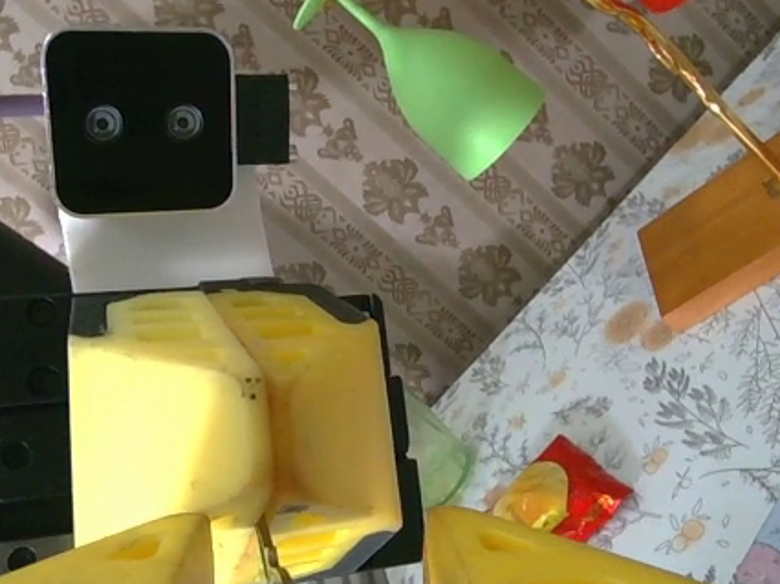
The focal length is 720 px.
### Seen from the camera, in which direction would pushing the red-and-yellow packet at pixel column 566, row 491 sideways never bring it nearer to the small silvery key at pixel column 273, row 570: right or left? Answer in JSON.
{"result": "right"}

### If the gripper were lined up over the small silvery key at pixel column 273, row 570 but meant to reach the red-and-yellow packet at pixel column 566, row 491, which way should it shift in the image, right or left? Answer in JSON.
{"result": "right"}

